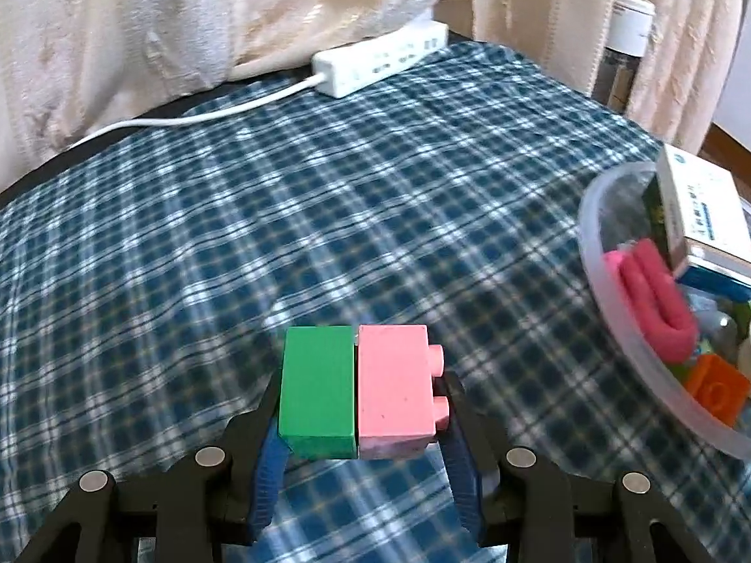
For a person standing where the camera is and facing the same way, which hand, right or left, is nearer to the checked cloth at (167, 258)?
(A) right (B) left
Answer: B
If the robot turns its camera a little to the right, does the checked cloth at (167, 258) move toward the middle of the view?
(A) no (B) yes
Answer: A
